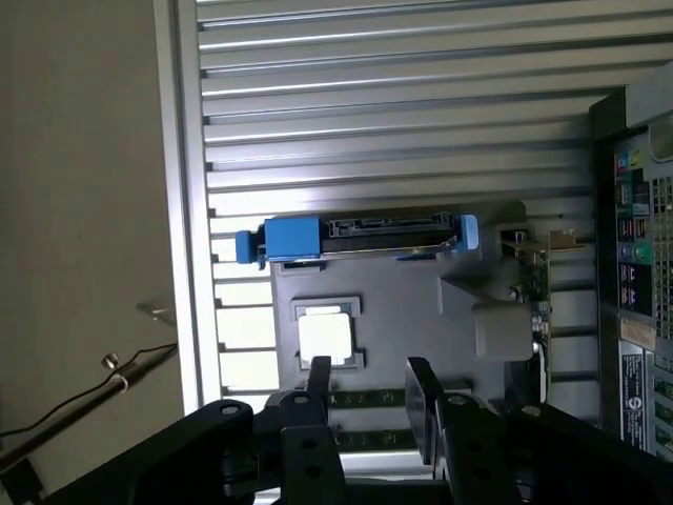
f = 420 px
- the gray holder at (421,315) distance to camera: 34.8 cm
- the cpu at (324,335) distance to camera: 33.9 cm
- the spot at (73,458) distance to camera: 128.8 cm
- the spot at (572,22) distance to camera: 33.6 cm
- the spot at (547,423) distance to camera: 9.6 cm
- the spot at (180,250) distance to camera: 36.1 cm
